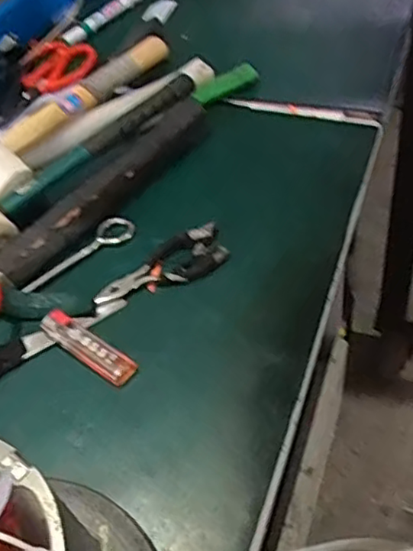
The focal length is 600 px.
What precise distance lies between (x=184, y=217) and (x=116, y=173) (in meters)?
0.078

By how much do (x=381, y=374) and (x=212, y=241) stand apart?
78.3 cm

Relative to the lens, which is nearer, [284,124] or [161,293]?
[161,293]

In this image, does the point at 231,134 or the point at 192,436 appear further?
the point at 231,134

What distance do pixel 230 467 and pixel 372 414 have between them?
847 millimetres

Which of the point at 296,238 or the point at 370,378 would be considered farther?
the point at 370,378

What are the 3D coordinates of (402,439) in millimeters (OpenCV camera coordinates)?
(385, 322, 1142)

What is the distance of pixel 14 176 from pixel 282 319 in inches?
11.03

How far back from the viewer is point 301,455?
757 mm

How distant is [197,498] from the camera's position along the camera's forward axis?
15.30 inches

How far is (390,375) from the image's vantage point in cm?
120.0

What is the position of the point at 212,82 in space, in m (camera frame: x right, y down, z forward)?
(0.007, -0.209, 0.677)

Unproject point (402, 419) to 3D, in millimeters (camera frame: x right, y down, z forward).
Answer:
(389, 284, 1159)

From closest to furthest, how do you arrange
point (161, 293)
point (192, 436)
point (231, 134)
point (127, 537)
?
point (127, 537), point (192, 436), point (161, 293), point (231, 134)

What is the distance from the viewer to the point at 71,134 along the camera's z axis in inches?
25.22

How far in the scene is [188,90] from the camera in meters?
0.626

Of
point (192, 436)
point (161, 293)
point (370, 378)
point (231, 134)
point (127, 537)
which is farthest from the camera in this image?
point (370, 378)

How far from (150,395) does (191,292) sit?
0.102 meters

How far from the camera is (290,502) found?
71.8 centimetres

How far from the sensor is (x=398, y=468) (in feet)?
3.677

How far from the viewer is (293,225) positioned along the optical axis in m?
0.544

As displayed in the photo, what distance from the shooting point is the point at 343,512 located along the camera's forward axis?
107.7 centimetres

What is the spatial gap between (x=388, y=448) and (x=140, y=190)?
817 millimetres
